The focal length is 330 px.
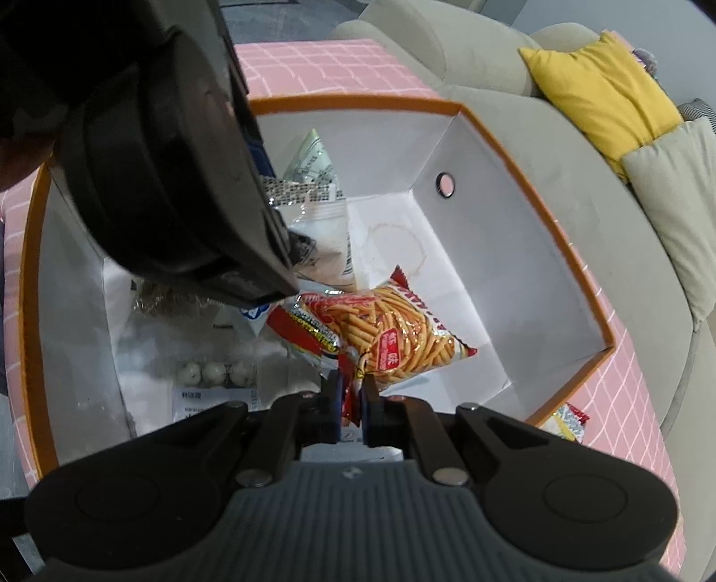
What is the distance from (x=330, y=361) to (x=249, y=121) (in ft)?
0.363

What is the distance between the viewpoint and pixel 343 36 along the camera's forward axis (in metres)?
0.549

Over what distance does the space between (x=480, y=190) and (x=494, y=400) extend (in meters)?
0.168

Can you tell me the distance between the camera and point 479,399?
0.248 m

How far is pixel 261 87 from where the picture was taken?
1.038ft

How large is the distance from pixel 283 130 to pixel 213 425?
0.583ft

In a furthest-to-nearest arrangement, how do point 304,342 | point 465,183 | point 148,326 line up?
point 465,183
point 148,326
point 304,342

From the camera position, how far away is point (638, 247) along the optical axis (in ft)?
1.489

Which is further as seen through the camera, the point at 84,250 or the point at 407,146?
the point at 407,146

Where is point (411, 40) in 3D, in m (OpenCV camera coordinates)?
(0.115, -0.525, 0.513)

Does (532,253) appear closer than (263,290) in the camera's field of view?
No

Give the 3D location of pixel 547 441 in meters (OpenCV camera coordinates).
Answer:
(0.045, 0.033, 0.064)

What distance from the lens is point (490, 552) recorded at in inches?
1.40

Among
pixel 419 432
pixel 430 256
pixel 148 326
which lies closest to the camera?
pixel 419 432

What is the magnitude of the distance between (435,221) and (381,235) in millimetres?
55

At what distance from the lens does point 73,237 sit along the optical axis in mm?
156

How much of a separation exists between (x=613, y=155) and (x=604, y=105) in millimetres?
132

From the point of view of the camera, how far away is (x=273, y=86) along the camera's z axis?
32.3 cm

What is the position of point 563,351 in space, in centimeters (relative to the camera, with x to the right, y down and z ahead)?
(14.8, 3.5, 20.3)

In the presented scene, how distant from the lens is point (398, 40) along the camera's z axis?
0.531 metres

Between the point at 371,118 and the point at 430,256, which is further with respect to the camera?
the point at 430,256

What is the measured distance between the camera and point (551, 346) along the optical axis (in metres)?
0.211

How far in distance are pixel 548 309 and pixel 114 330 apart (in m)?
0.309
